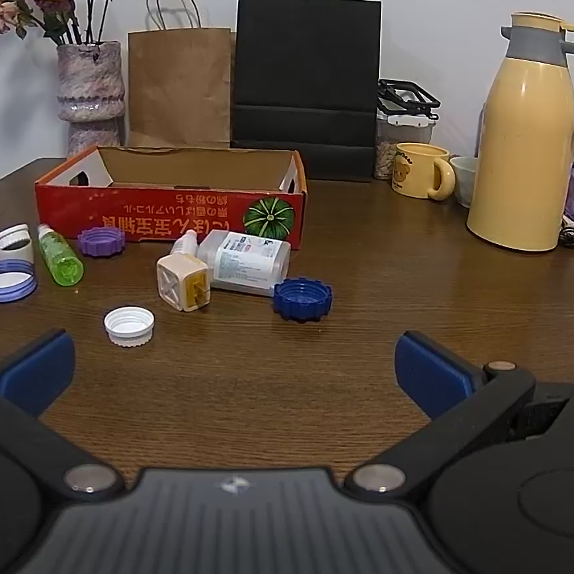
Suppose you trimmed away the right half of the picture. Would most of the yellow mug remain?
no
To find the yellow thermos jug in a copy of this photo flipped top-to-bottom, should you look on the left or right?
right
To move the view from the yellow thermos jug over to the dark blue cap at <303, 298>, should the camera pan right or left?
left
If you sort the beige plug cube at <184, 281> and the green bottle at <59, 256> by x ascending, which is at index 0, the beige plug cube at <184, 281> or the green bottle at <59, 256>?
the green bottle
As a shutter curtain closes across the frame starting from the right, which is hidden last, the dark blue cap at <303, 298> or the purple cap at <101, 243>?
the purple cap
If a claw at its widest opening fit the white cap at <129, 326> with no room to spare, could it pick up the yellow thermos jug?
no
